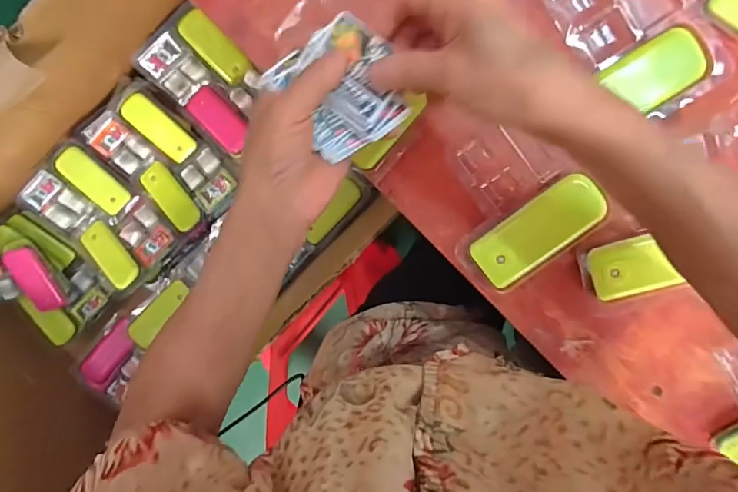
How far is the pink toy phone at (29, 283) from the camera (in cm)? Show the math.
Edges: (13, 249), (52, 311)
True span across the view: about 10.5 cm
Span in the image = sqrt((52 - 13)^2 + (311 - 249)^2) = 73 px
Focal length: about 440 px
Depth = focal length * true span / span in the image = 440 * 10.5 / 73 = 63.3 cm
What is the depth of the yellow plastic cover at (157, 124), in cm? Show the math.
Edges: (125, 98), (190, 155)
True span across the view: about 11.8 cm
Span in the image = sqrt((190 - 125)^2 + (155 - 98)^2) = 86 px
Depth = focal length * true span / span in the image = 440 * 11.8 / 86 = 60.4 cm
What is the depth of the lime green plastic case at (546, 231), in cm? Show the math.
Edges: (481, 272), (598, 188)
True span across the view: about 11.2 cm
Span in the image = sqrt((598 - 481)^2 + (272 - 188)^2) = 144 px
Depth = focal length * true span / span in the image = 440 * 11.2 / 144 = 34.2 cm
